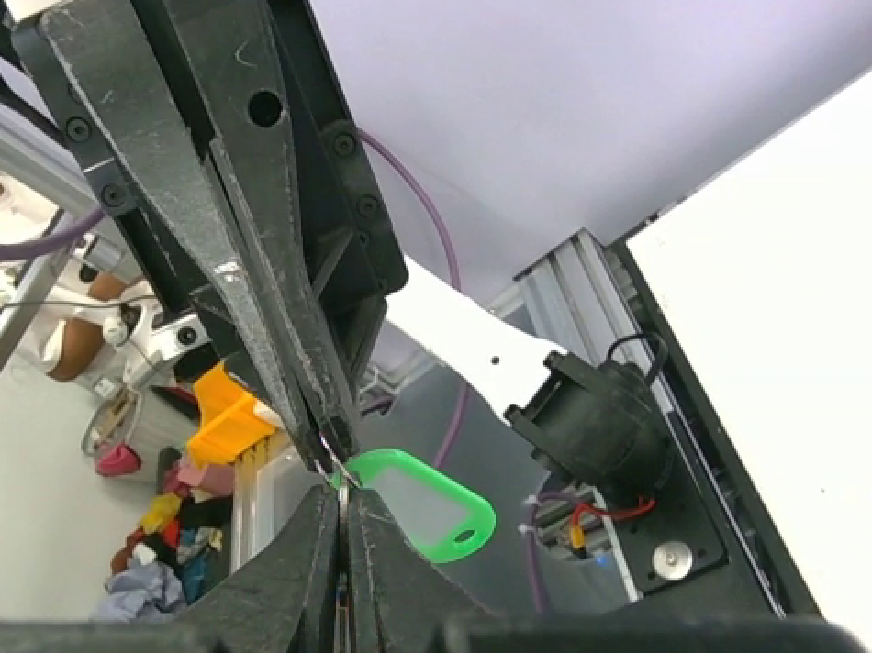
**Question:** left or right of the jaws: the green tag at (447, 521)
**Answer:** From the hand's current position, the green tag at (447, 521) is to the right.

